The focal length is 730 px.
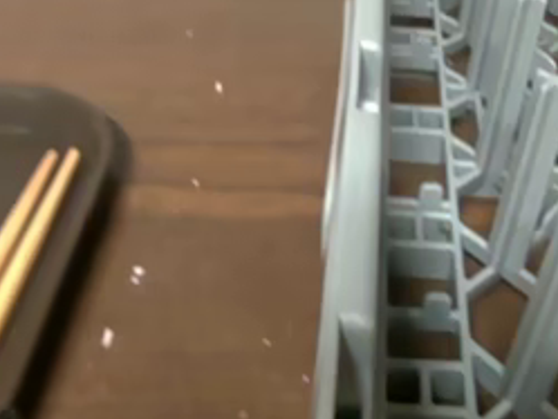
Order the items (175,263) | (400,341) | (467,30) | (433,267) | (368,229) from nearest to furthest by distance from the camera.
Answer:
1. (368,229)
2. (400,341)
3. (433,267)
4. (175,263)
5. (467,30)

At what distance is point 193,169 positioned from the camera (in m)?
0.319

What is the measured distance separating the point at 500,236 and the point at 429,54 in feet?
0.457

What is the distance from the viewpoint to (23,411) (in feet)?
0.774

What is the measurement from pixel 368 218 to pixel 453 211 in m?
0.128

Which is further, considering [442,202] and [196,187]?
[196,187]

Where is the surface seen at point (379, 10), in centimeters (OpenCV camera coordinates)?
(3.1, -6.0, 21.5)

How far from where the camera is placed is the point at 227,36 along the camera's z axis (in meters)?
0.396

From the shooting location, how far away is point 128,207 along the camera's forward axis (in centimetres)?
30.2

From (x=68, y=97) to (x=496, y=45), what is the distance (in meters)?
0.191

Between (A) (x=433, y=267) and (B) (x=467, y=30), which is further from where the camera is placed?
(B) (x=467, y=30)

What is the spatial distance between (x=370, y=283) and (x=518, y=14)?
0.145 meters

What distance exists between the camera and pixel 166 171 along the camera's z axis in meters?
0.318

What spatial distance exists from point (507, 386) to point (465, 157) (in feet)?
0.382

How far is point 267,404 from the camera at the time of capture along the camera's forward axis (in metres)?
0.235

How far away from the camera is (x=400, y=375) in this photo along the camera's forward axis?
0.723ft

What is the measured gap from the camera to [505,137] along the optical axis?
0.277 meters

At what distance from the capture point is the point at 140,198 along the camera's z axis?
0.305 meters

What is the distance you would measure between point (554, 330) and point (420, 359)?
4.7cm

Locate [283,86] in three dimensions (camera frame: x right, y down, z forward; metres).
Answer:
(0.003, -0.061, 0.362)

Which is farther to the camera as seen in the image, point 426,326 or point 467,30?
point 467,30

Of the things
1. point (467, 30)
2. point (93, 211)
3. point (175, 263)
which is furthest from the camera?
point (467, 30)

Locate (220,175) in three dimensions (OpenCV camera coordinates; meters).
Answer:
(-0.024, -0.014, 0.315)
